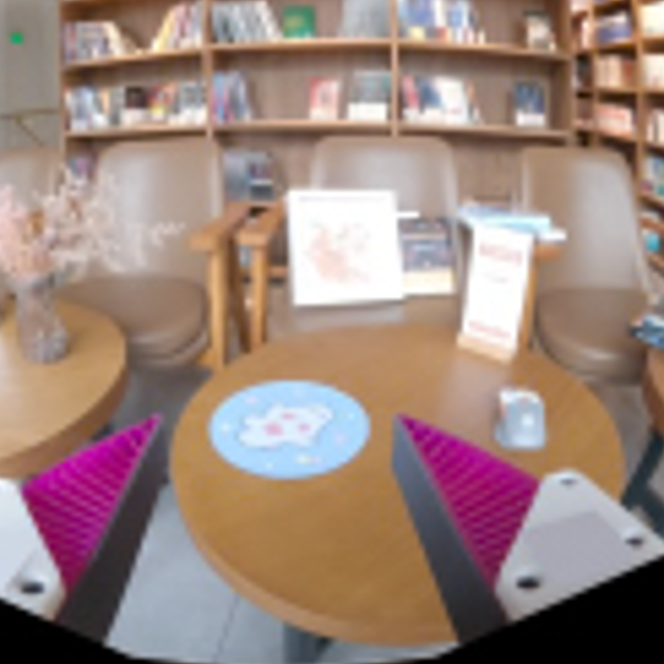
Does point column 454, row 383 fall at a range of less than 1.5 m from the camera? (Y/N) Y
Estimate how far from the lens point column 644, row 57 is. 2.26 m
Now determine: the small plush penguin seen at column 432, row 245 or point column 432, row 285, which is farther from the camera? Not in this picture
